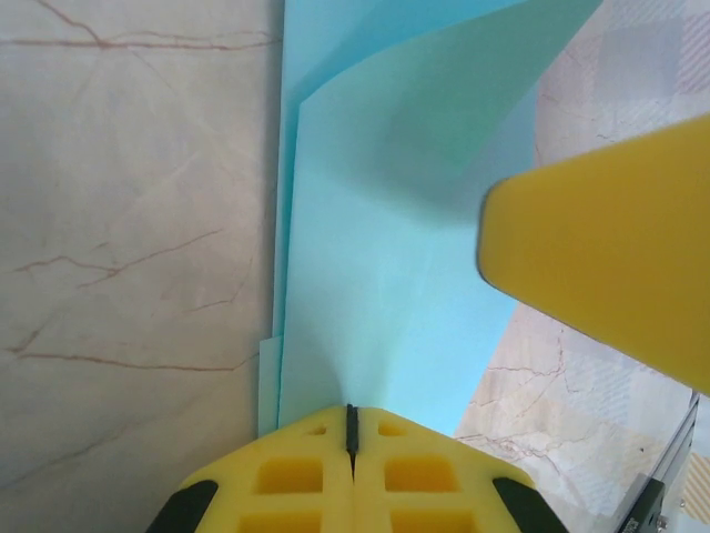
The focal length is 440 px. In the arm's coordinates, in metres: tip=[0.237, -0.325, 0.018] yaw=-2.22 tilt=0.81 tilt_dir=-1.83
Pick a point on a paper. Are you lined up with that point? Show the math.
Paper: pixel (391, 322)
Where the gripper would land if lowered straight down: (341, 426)
Gap right in the image ~ 0.014 m
Gap up in the image ~ 0.021 m
Image right, in the arm's axes = (cos(yaw), sin(yaw)) = (cos(-2.22), sin(-2.22)) = (-0.605, -0.797)
Image up, in the arm's axes = (-sin(yaw), cos(yaw)) = (0.797, -0.605)
Move = gap right * image right + gap up * image up = 0.014 * (-0.605, -0.797) + 0.021 * (0.797, -0.605) = (0.008, -0.024) m
Goal = tip + move = (0.237, -0.325) + (0.008, -0.024) = (0.245, -0.349) m
Length of the move = sqrt(0.008**2 + (-0.024)**2) = 0.025 m
Lined up (within 0.02 m)? 0.025 >= 0.02, so no
